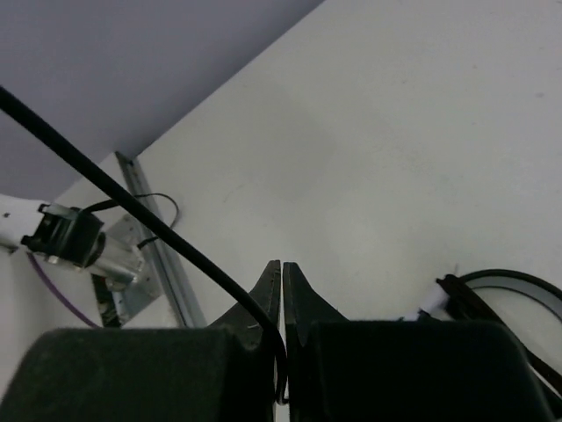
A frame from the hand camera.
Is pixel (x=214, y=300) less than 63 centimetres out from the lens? yes
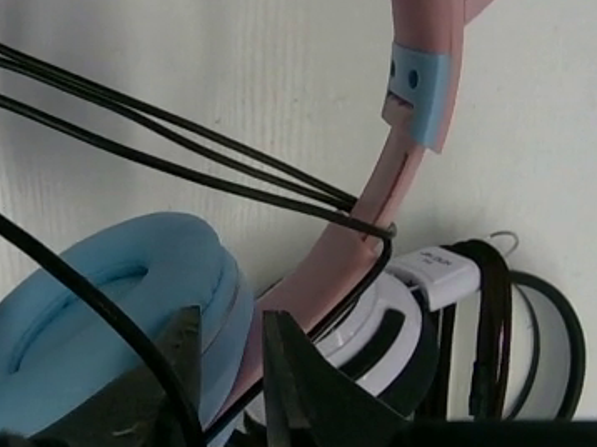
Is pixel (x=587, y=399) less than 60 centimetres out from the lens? yes
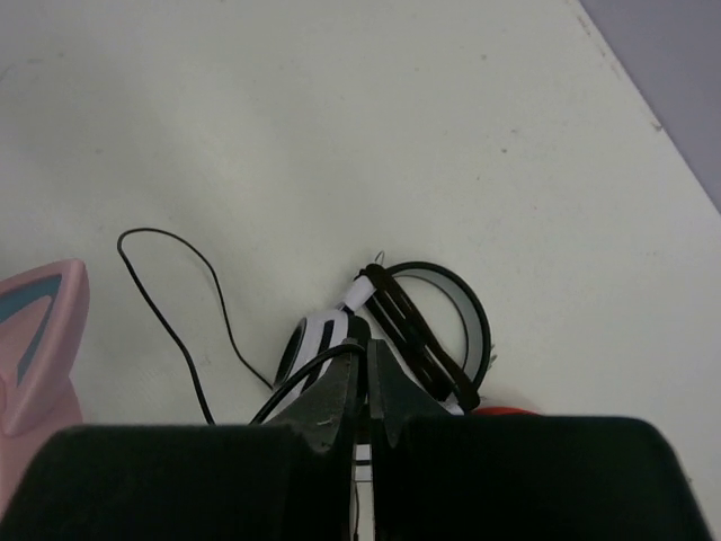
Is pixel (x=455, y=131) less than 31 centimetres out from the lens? no
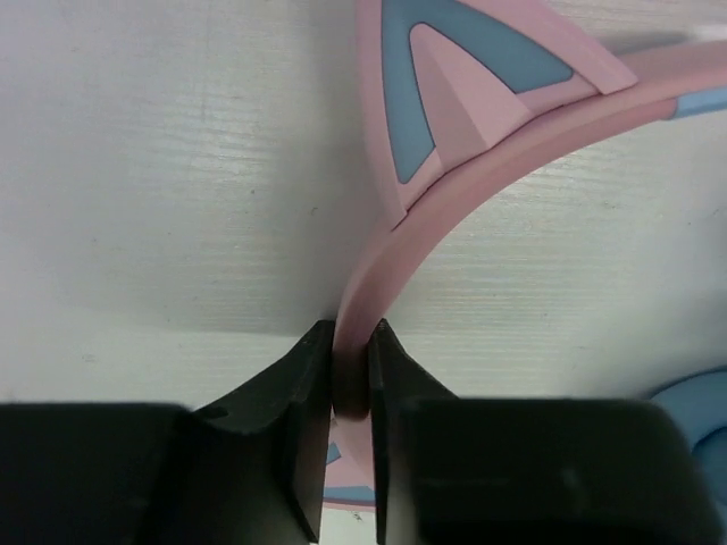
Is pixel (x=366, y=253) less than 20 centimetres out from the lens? yes
